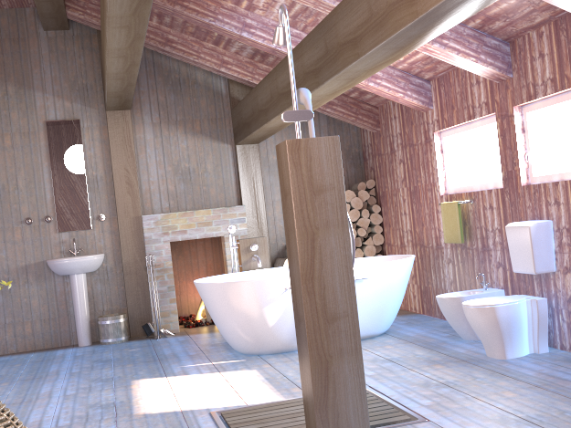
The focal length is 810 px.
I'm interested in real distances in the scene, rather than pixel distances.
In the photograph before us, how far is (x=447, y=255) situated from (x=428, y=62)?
1765 millimetres

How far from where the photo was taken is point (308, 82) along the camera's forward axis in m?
5.80

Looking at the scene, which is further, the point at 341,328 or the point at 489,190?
the point at 489,190

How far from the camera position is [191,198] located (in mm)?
9094

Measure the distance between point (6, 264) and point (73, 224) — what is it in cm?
79

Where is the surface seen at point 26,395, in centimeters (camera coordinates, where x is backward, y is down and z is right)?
(-614, 136, -193)

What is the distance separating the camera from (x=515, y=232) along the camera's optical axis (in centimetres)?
563

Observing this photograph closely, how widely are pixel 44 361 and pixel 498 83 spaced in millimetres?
4873

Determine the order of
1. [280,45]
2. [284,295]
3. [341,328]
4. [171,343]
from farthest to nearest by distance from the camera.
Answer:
[171,343]
[284,295]
[280,45]
[341,328]

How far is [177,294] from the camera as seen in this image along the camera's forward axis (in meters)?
10.2

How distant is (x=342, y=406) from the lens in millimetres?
3760

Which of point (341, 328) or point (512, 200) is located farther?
point (512, 200)

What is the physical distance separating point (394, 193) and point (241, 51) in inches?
86.0

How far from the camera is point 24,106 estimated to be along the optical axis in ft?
28.7

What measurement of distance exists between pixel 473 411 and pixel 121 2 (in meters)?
3.03

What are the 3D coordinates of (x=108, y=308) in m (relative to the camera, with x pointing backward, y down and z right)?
(-8.87, 1.03, -1.91)

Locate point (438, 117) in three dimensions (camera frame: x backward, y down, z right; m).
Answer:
(-7.23, -0.87, 1.37)

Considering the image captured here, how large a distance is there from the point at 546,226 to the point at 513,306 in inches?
23.3

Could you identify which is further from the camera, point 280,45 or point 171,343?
point 171,343

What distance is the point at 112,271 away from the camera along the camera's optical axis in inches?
350

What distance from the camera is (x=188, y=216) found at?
8.88m

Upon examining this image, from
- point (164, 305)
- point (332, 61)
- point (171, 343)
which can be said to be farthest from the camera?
point (164, 305)

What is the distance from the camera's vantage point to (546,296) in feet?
18.5
